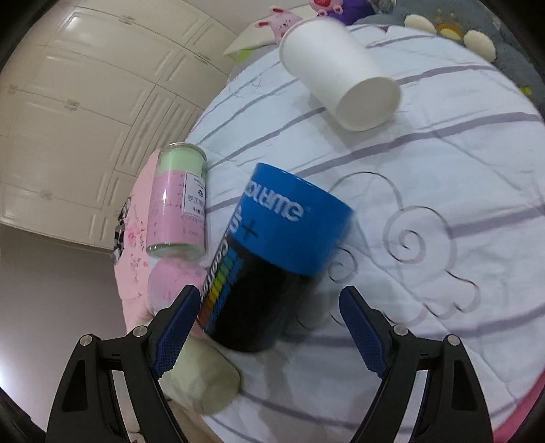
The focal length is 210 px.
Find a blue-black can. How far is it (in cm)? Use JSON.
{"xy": [286, 226], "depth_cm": 9.6}
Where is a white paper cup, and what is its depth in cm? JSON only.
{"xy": [356, 88], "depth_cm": 9.1}
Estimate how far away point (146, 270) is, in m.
0.747
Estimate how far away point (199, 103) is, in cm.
149.8
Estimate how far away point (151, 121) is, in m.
1.351
